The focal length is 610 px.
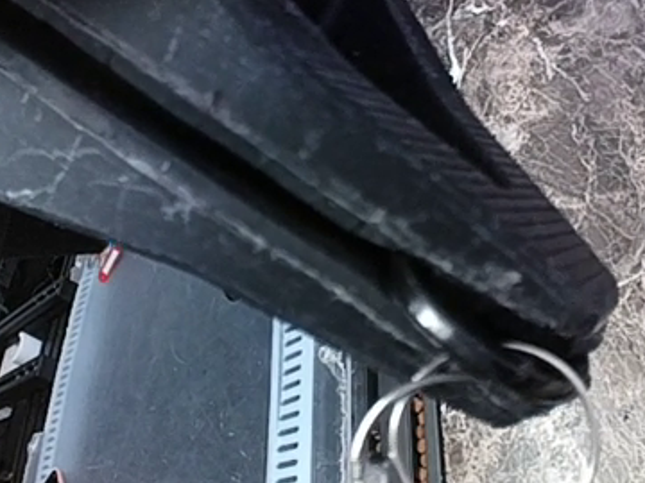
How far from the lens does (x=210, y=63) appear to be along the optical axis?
50 mm

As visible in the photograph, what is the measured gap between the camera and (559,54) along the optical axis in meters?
0.376

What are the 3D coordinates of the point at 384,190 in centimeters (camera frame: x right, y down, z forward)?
(0.5, -0.4, 4.8)

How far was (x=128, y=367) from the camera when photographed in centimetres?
55.6

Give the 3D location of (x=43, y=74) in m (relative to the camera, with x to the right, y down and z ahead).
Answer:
(-0.028, -0.017, 0.056)

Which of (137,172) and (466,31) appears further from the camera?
(466,31)

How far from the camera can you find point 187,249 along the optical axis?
0.056 metres

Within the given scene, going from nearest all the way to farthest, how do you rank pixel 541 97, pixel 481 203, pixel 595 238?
pixel 481 203 → pixel 595 238 → pixel 541 97

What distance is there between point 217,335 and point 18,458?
0.384 m

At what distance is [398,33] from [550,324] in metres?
0.049

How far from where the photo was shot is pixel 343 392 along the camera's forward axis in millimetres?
363

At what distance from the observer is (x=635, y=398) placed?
0.246 m

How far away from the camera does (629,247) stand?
0.924 feet

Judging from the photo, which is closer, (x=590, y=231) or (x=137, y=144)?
(x=137, y=144)

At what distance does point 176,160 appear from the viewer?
0.054 m

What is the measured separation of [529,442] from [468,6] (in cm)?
35.3

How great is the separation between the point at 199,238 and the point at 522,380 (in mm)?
31
